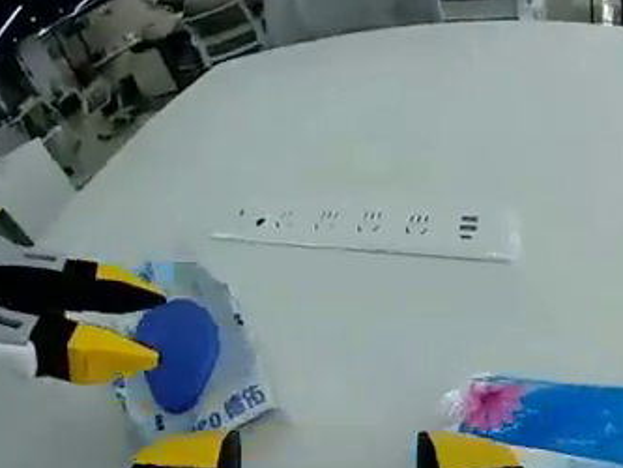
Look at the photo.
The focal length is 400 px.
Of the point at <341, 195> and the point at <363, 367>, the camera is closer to the point at <363, 367>.
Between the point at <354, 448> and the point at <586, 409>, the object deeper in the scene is the point at <354, 448>.
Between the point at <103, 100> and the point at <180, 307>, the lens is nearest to the point at <180, 307>.
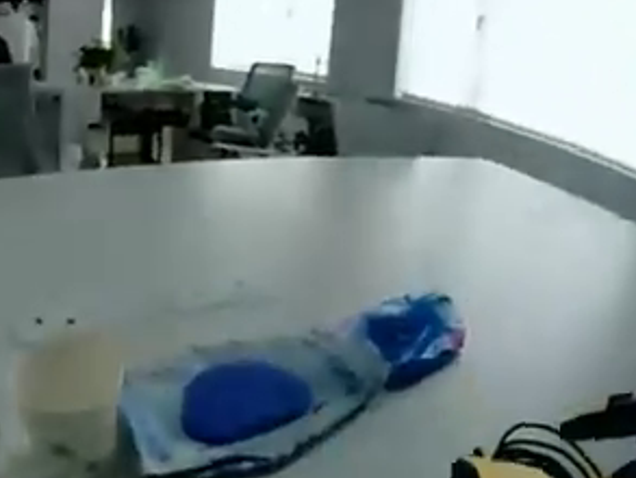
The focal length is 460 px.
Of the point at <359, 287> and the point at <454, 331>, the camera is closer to the point at <454, 331>.
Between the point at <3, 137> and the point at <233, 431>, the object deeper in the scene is the point at <3, 137>.
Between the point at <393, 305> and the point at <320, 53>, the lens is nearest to the point at <393, 305>.
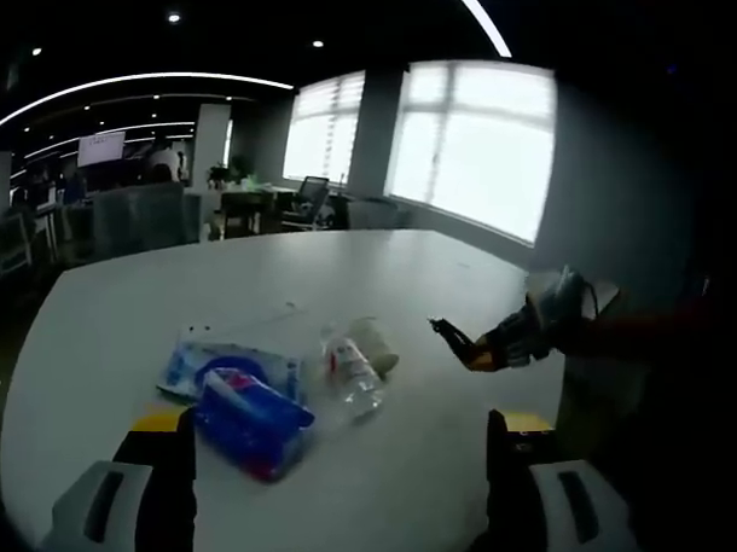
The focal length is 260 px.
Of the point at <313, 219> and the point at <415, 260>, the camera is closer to the point at <415, 260>.
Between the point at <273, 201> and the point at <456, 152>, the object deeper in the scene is the point at <273, 201>.
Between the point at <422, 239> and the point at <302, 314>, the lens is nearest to the point at <302, 314>.
